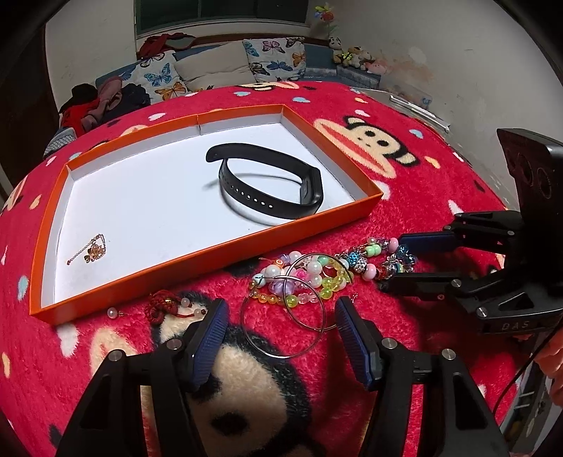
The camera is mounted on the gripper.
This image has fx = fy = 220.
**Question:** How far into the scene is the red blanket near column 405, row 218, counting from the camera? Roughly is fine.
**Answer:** I'd estimate 19 centimeters.

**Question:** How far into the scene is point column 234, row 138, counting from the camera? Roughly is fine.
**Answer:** I'd estimate 23 centimeters.

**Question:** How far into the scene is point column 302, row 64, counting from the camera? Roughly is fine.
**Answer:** I'd estimate 145 centimeters.

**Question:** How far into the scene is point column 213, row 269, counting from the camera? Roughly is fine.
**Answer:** I'd estimate 13 centimeters.

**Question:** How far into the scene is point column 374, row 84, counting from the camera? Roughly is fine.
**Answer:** I'd estimate 141 centimeters.

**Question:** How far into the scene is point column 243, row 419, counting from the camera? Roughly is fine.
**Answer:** I'd estimate 9 centimeters.

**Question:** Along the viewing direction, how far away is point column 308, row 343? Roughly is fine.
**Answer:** Its depth is about 12 centimeters.

